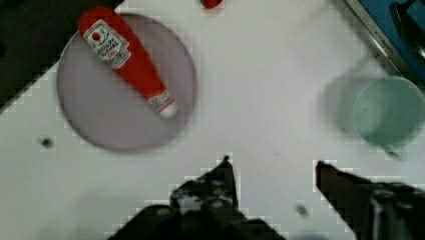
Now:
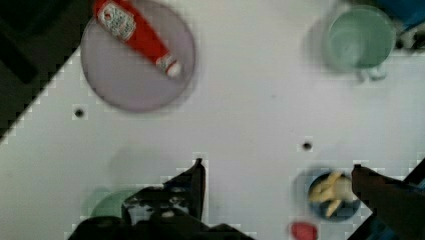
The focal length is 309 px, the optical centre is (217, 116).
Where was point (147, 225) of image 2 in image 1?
on the gripper
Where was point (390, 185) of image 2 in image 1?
on the gripper
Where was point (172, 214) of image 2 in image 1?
on the gripper
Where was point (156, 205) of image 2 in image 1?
on the gripper
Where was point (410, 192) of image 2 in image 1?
on the gripper
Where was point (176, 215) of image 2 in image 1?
on the gripper
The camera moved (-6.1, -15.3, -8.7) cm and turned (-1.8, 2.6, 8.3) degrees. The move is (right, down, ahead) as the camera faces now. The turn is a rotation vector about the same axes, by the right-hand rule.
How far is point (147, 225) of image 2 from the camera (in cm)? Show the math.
Same point in image 1: it moves with the camera, so can't triangulate
Depth ≈ 10.2 cm
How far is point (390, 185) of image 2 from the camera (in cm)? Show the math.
Same point in image 1: it moves with the camera, so can't triangulate
Depth ≈ 13.8 cm
